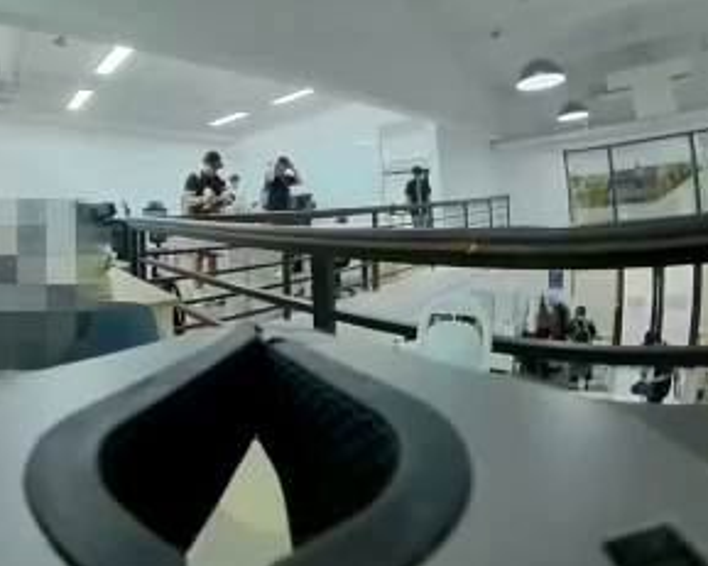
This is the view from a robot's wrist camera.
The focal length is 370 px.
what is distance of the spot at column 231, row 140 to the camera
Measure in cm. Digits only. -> 622.3
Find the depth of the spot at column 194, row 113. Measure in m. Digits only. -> 5.495
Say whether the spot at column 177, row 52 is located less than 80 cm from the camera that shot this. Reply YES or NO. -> NO.
